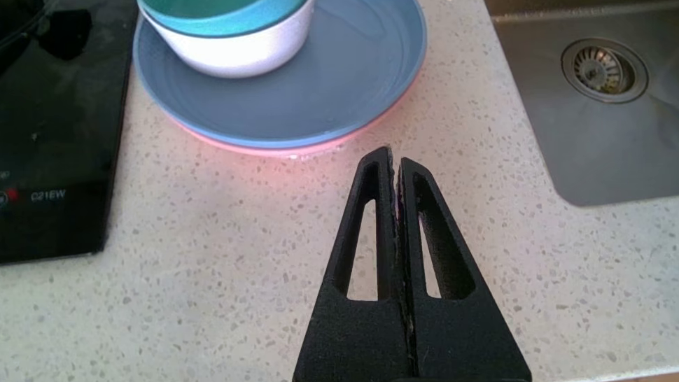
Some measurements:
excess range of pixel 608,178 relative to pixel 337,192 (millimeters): 231
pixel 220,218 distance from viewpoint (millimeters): 295
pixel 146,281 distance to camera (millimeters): 278
